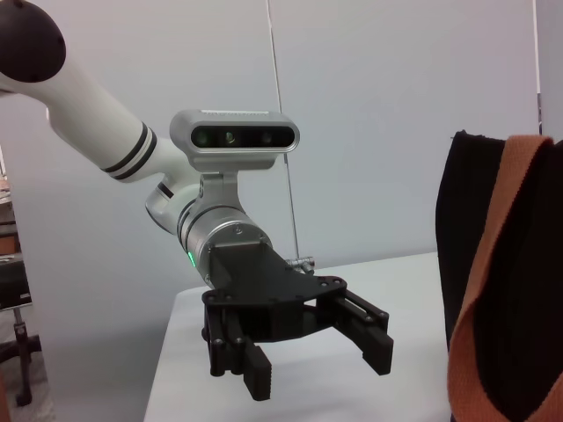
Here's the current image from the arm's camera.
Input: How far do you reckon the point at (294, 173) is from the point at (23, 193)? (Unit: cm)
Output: 37.8 cm.
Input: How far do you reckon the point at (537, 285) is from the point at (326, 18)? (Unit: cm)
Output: 56.4 cm.
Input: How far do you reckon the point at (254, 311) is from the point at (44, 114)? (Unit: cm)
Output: 55.4 cm.
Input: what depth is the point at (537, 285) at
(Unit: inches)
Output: 11.1 in.
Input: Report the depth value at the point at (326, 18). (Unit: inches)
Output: 29.4 in.
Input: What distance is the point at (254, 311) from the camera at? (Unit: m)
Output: 0.308 m.
